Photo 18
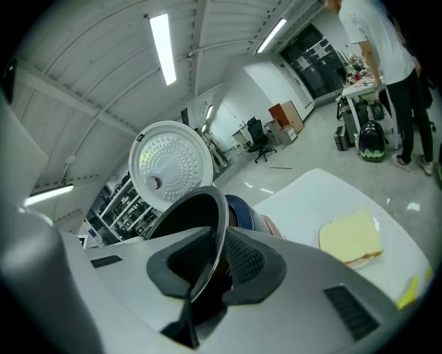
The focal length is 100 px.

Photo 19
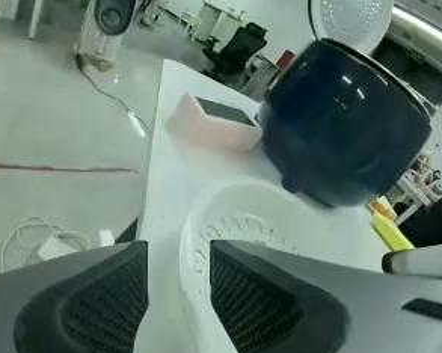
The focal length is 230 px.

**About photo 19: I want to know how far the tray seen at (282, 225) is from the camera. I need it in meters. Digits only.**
0.26

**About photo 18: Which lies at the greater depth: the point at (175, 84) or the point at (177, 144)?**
point at (175, 84)

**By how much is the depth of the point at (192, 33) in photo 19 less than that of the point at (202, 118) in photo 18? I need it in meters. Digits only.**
0.74

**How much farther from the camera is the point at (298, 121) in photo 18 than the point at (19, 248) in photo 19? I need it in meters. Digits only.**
1.67

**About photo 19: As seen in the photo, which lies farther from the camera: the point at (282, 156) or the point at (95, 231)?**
point at (95, 231)

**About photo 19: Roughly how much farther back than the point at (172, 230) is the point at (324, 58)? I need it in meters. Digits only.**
0.10

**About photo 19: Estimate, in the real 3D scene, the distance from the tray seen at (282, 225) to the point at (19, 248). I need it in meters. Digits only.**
0.87

